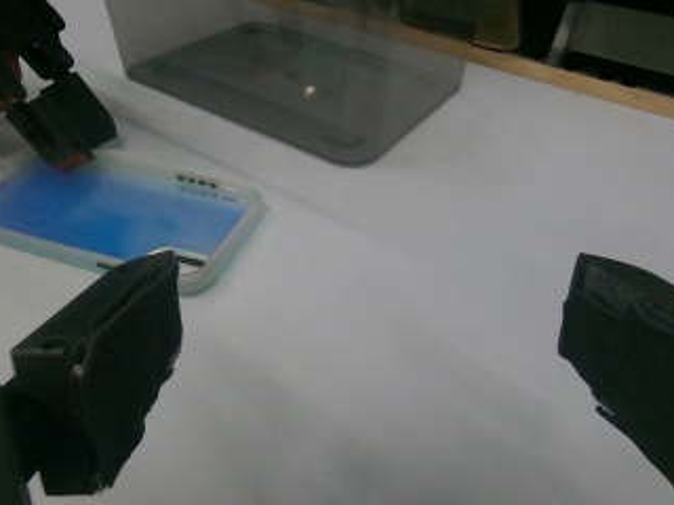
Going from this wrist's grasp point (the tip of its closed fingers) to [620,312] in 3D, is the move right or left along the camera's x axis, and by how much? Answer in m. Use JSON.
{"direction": "right", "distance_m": 0.041}

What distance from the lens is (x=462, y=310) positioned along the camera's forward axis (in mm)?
201

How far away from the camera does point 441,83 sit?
0.318 m

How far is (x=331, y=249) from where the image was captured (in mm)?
224

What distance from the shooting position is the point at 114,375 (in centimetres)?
6.7

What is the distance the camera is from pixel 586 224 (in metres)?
0.249

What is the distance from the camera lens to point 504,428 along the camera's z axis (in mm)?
163

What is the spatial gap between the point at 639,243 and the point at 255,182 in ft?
0.679

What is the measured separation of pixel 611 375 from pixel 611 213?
212mm

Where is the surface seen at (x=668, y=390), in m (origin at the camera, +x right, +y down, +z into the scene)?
(0.048, 0.020, 0.068)

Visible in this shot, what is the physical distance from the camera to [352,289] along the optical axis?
206 millimetres

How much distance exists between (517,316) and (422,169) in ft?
0.373

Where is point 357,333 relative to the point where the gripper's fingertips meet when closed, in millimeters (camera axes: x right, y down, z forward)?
(3, 27, 76)

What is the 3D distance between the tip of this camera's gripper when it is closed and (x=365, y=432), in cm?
7.3

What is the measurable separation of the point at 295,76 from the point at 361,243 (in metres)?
0.103

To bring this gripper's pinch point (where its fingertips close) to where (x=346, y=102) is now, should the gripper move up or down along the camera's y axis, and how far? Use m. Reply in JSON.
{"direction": "up", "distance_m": 0.087}

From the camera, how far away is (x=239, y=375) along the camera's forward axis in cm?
17.1

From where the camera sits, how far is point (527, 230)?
0.243m

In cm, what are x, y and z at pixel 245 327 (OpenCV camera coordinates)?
(-3.8, 3.1, 18.7)

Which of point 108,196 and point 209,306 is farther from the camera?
point 108,196

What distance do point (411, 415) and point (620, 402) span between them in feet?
0.312

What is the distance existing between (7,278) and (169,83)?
0.181 metres

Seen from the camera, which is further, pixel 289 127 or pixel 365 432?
pixel 289 127

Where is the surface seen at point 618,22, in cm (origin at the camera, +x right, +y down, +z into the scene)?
(85.7, -70.4, 141.0)

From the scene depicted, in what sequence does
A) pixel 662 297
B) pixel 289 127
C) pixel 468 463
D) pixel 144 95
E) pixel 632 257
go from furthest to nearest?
pixel 144 95, pixel 289 127, pixel 632 257, pixel 468 463, pixel 662 297

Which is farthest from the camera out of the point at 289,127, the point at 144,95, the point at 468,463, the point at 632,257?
the point at 144,95

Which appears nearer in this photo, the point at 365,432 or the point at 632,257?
the point at 365,432
